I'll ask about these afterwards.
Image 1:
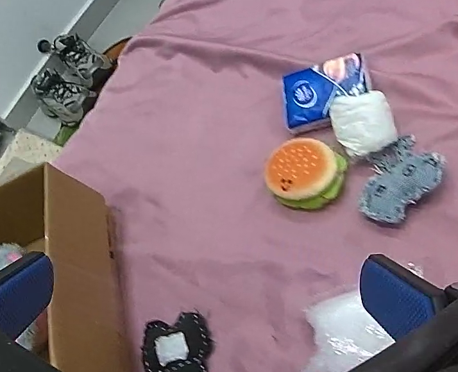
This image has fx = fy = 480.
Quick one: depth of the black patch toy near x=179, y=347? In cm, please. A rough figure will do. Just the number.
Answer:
33
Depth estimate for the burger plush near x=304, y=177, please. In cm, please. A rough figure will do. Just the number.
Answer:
33
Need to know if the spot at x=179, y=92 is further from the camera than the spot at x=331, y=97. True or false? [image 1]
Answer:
True
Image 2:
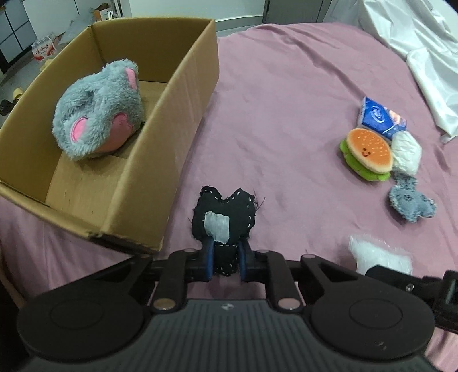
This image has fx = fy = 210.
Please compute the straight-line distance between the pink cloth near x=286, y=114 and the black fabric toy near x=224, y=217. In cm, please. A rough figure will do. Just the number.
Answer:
14
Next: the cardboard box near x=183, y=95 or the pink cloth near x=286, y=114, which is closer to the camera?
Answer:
cardboard box
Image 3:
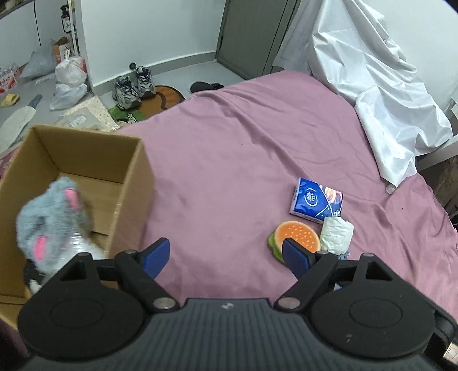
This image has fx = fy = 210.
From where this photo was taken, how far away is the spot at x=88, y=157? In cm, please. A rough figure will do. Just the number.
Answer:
20
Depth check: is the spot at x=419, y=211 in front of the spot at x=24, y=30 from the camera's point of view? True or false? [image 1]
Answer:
True
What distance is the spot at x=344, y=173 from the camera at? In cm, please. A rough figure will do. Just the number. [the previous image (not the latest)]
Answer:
19
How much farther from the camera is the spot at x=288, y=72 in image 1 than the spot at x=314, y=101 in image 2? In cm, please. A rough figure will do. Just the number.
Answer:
19
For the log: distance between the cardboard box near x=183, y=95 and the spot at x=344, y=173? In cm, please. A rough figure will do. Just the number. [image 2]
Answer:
16
